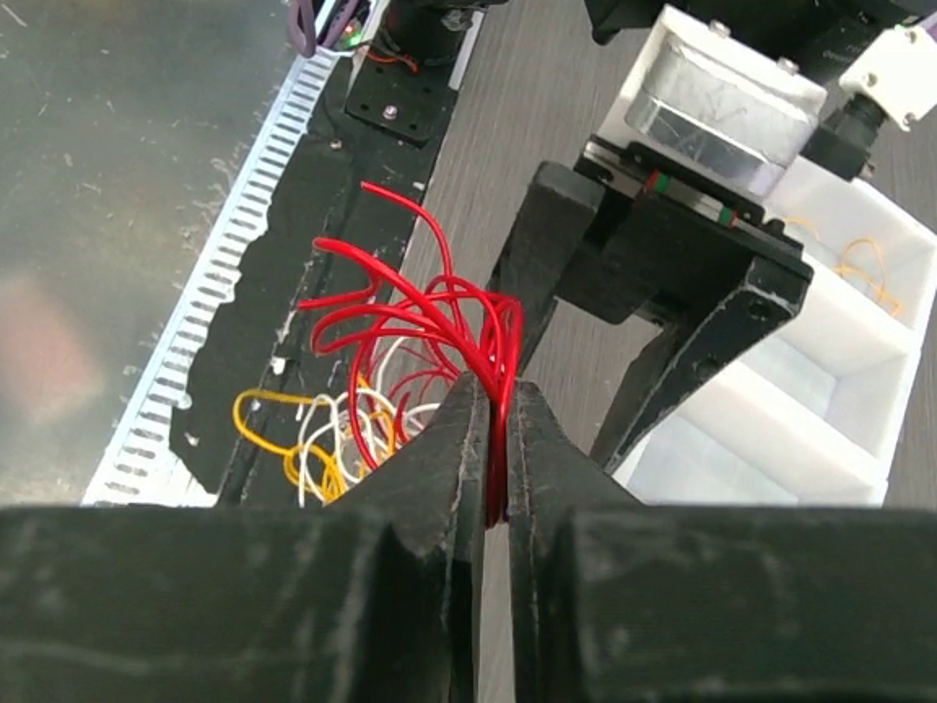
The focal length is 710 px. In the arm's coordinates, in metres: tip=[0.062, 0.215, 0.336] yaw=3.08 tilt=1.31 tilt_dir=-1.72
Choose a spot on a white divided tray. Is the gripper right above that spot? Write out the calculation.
White divided tray: pixel (778, 438)
Going straight down, the gripper lands at: (333, 543)
Error right in the picture ≈ 0.295 m
Error up in the picture ≈ 0.078 m
Picture right, in the arm's axes = (cos(yaw), sin(yaw)) = (cos(3.08), sin(3.08)) = (-0.998, 0.062)
Picture up, in the arm's axes = (-sin(yaw), cos(yaw)) = (-0.062, -0.998)
Move = error right × picture right + error up × picture up = 0.295 × (-0.998, 0.062) + 0.078 × (-0.062, -0.998) = (-0.299, -0.060) m
New position = tip + move = (0.062, 0.215) + (-0.299, -0.060) = (-0.237, 0.155) m
Distance to move = √((-0.299)² + (-0.060)²) = 0.305 m
Lined up (within 0.02 m)? 0.305 ≥ 0.02, so no
